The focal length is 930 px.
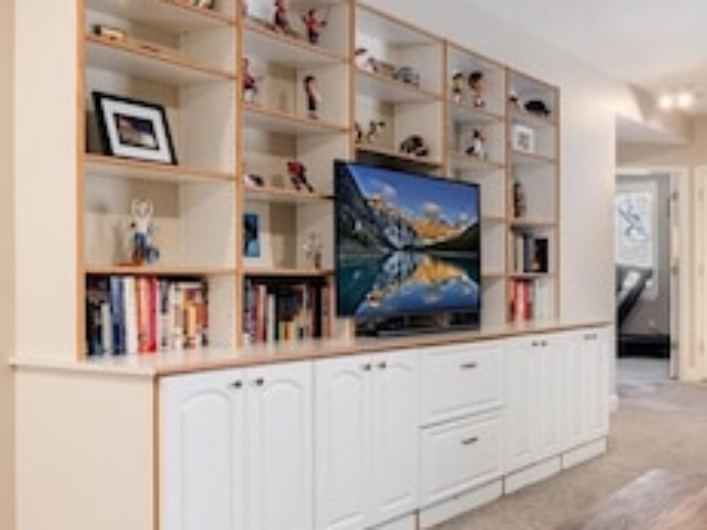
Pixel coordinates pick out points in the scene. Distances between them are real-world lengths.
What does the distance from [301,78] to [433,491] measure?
1805 mm

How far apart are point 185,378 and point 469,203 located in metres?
2.16

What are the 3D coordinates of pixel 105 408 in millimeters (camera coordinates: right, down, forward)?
(-677, 409, 2752)

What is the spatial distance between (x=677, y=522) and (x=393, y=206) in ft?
6.81

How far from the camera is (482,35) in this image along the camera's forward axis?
5182 mm

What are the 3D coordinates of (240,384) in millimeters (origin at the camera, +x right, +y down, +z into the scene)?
(-324, 364, 2892)

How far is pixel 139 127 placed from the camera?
3.28 m

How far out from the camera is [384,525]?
347cm

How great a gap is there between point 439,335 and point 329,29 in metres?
1.37

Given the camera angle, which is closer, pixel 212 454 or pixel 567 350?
pixel 212 454

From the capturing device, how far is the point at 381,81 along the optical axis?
13.6ft

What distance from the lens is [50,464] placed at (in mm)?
2923

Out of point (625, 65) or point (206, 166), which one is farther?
point (625, 65)

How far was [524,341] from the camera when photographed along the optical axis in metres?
4.37

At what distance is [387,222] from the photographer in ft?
13.0

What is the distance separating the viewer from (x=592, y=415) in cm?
498

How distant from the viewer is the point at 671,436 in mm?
5582

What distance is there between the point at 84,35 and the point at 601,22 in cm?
341

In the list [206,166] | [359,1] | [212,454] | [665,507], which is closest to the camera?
[665,507]

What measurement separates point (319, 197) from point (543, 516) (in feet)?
5.33

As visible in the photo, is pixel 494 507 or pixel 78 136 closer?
pixel 78 136

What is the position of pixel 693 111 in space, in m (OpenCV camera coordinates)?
(3.16, -1.42, 8.27)

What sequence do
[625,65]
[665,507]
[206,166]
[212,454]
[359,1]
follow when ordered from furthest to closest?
[625,65]
[359,1]
[206,166]
[212,454]
[665,507]
